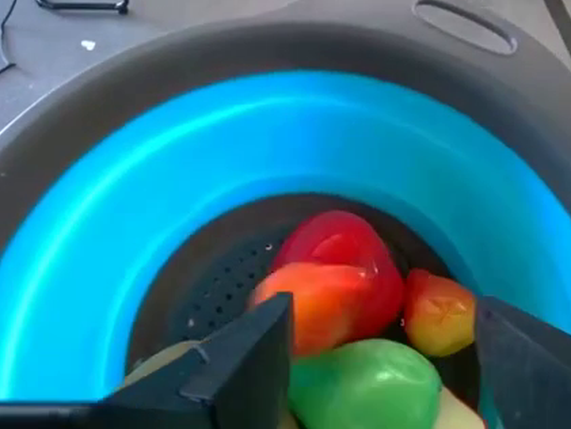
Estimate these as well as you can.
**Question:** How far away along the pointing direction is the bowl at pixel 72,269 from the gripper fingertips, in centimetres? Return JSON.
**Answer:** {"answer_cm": 2.3}

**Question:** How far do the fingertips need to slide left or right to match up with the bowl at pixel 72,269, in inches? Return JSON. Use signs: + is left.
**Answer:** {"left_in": 3.6}

